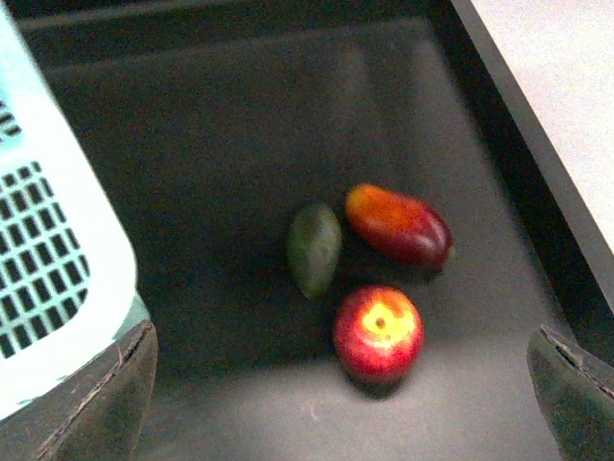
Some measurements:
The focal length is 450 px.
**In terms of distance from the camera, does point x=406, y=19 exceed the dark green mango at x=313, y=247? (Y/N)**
Y

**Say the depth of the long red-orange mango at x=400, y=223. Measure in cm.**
44.6

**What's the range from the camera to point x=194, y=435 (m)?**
0.394

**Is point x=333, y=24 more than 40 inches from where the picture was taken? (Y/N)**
N

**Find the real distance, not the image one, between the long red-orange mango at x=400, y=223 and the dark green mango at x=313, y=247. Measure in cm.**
8.9

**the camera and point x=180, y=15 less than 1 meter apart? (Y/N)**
Y

